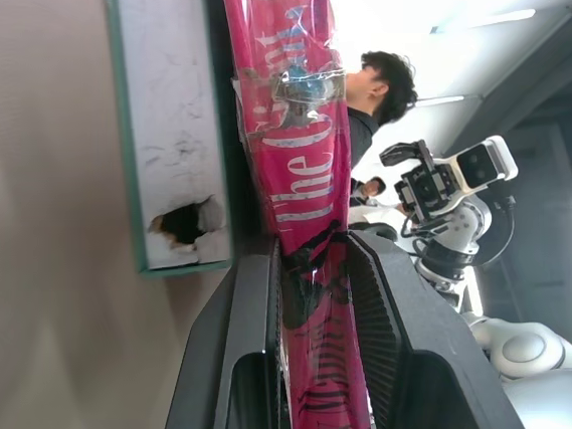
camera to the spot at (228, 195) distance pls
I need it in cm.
About 12.7 cm from the camera.
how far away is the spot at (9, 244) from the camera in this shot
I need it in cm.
7.5 cm.
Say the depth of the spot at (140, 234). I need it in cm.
I'd say 13.0 cm.
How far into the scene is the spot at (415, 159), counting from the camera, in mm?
Approximately 445 mm.
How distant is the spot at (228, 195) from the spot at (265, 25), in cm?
5.6 cm or so.
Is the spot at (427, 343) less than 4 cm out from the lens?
No.
